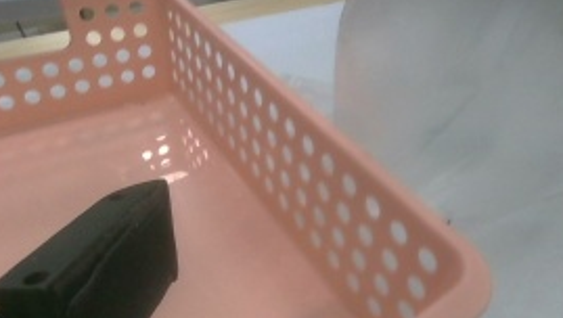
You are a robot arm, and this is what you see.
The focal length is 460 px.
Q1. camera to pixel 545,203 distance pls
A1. 10.7 in

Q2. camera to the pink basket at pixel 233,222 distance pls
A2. 10.1 in

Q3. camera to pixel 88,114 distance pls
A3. 13.1 in

